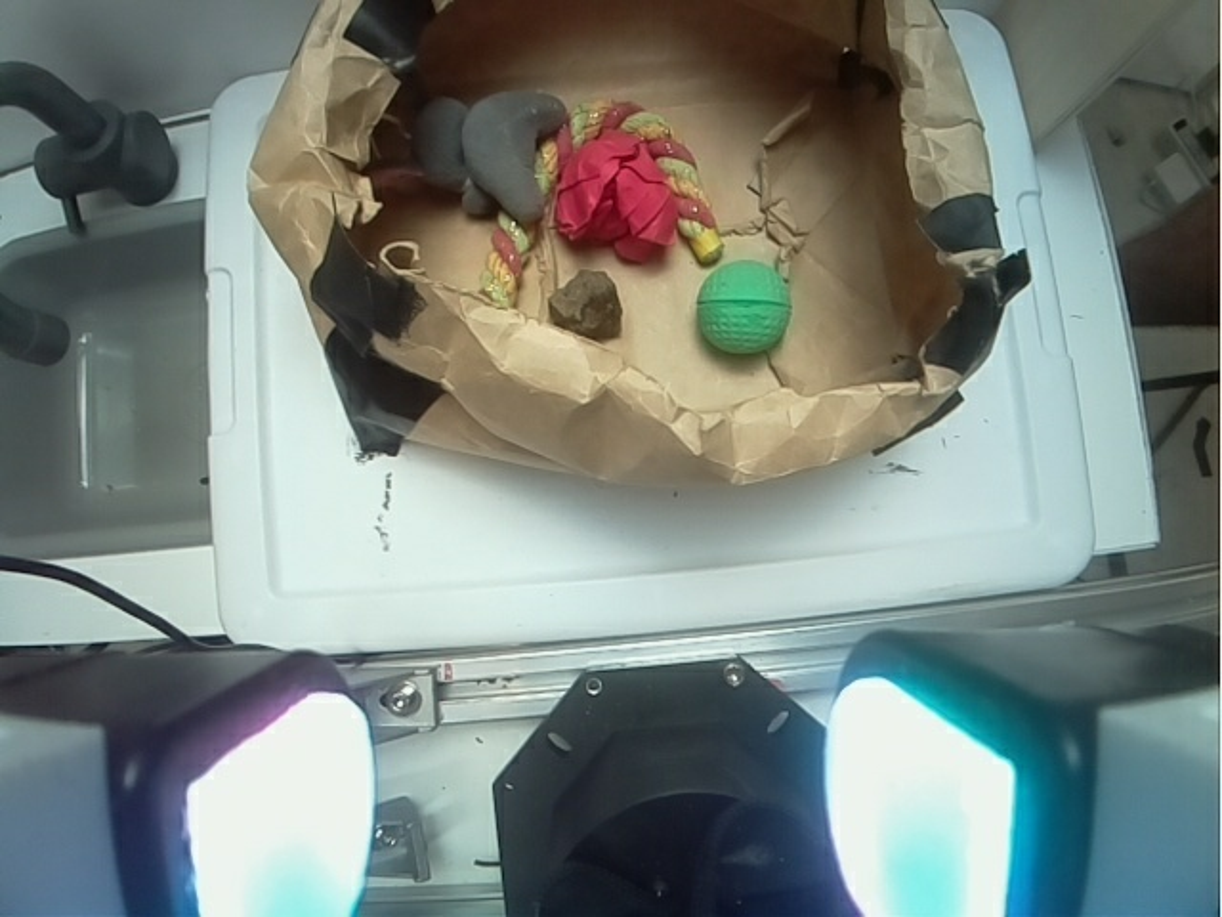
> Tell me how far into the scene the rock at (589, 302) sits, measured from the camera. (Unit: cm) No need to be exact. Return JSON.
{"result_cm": 26}
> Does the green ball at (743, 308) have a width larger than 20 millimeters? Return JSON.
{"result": true}
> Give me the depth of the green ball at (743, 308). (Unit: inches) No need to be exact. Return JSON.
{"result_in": 10}
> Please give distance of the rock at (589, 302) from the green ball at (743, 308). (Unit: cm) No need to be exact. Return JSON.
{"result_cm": 6}
